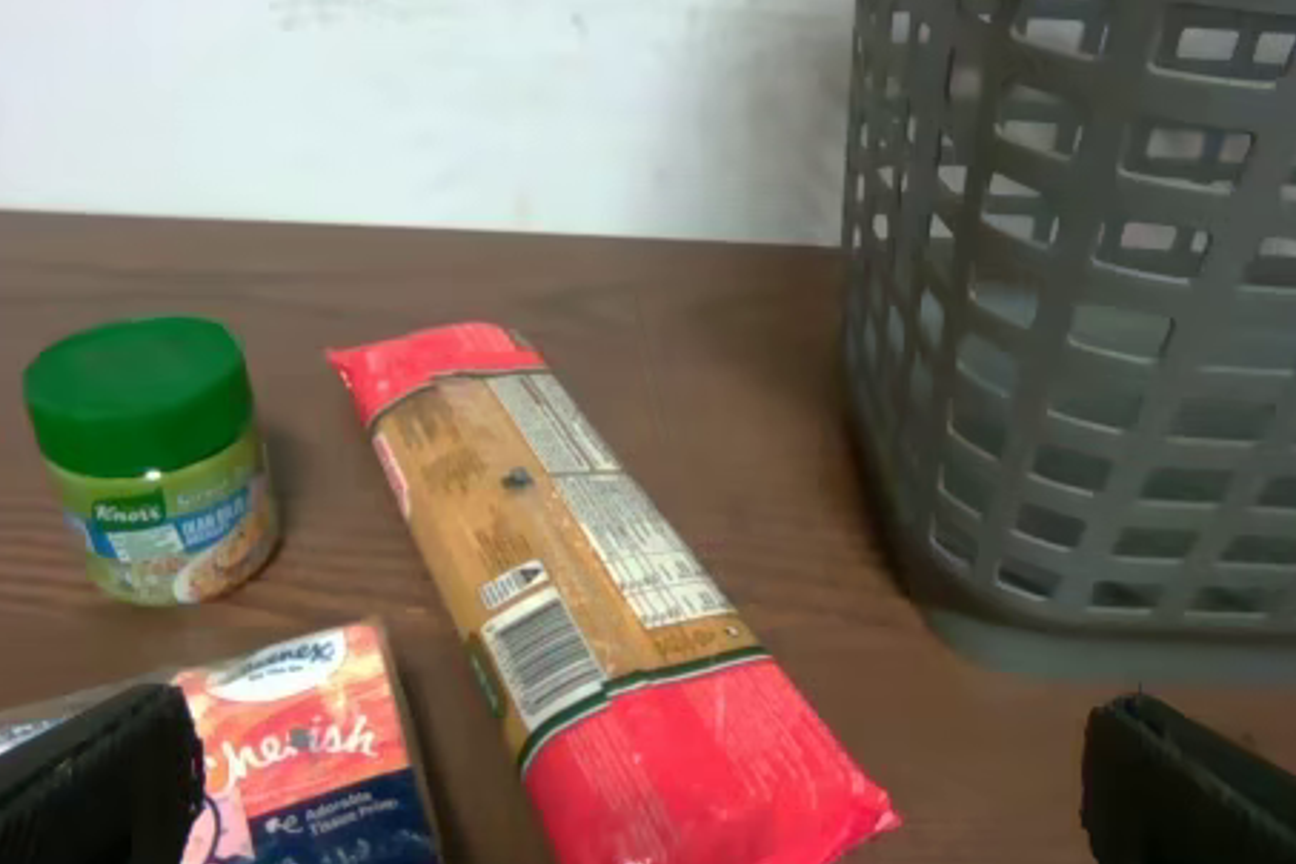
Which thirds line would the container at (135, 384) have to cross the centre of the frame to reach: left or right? right
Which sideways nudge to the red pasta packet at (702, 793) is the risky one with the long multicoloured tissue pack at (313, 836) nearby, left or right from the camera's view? left
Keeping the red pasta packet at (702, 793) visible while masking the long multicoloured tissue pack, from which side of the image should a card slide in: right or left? left
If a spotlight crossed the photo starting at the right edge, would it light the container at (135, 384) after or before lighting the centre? after
